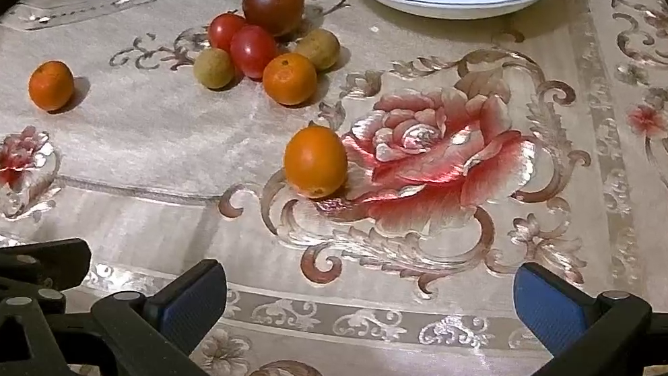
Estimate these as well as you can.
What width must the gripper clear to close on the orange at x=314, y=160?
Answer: 0.031 metres.
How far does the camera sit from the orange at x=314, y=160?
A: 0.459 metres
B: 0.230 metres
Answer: B
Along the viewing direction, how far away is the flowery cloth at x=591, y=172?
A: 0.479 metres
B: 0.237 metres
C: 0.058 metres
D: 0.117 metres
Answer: B
